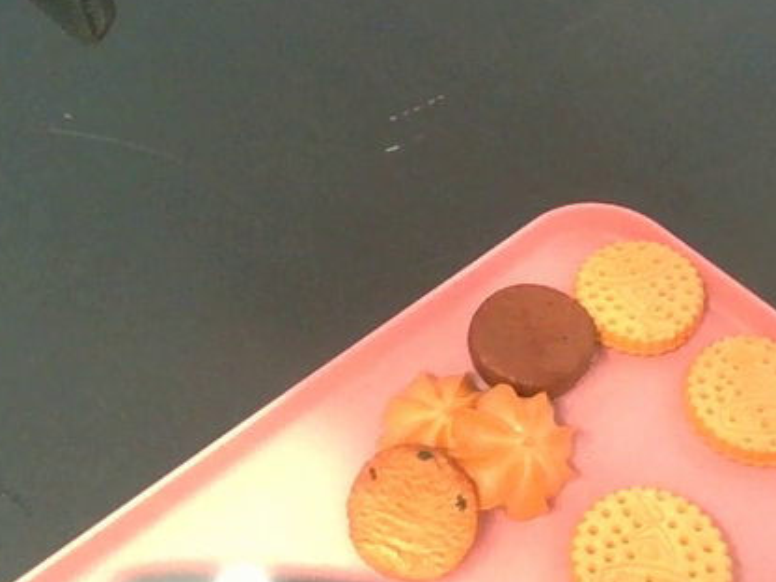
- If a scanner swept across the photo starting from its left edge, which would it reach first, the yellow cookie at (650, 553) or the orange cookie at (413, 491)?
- the orange cookie
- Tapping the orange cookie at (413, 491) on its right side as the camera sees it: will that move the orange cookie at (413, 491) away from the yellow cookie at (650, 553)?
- yes
